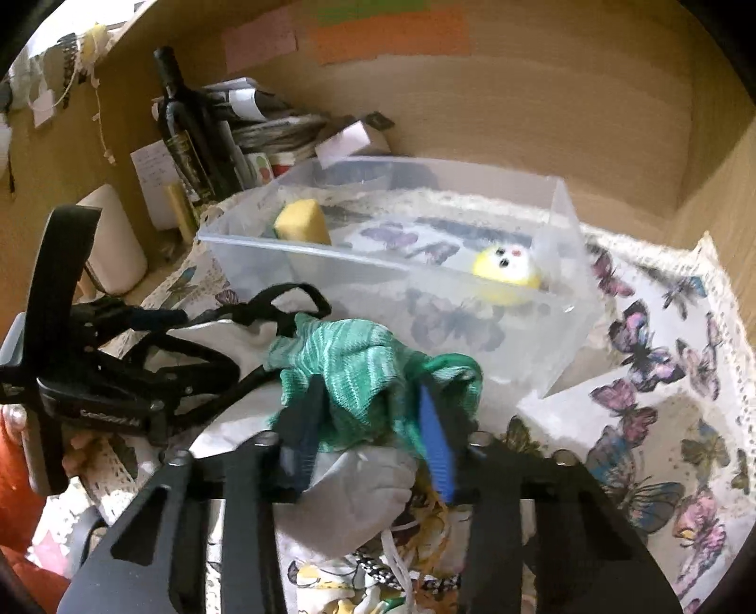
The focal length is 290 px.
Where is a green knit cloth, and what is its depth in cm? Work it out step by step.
Pixel: (368, 371)
Endpoints: (365, 441), (379, 324)
Size in pixels = sqrt((379 - 365)^2 + (441 - 324)^2) = 118 px
Physical size: about 4.8 cm
Depth = focal length * physical size / size in pixels = 290 * 4.8 / 118 = 11.8 cm
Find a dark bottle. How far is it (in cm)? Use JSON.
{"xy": [190, 133], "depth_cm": 23.7}
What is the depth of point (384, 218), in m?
0.310
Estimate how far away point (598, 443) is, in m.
0.117
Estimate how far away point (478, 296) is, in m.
0.122
